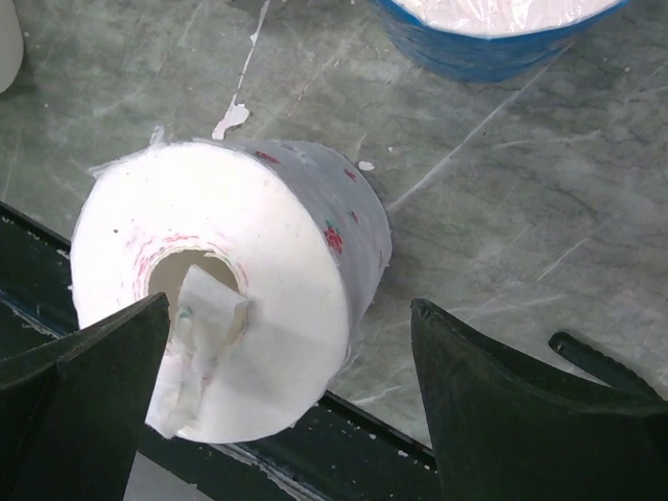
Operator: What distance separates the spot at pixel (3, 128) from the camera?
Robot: 29 cm.
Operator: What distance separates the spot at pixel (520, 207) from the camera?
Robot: 23 cm.
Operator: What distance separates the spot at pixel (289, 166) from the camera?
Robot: 16 cm.
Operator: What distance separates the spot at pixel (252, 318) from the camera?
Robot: 15 cm.
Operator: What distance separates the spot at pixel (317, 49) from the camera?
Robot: 24 cm.
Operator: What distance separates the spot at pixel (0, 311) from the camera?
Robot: 33 cm.
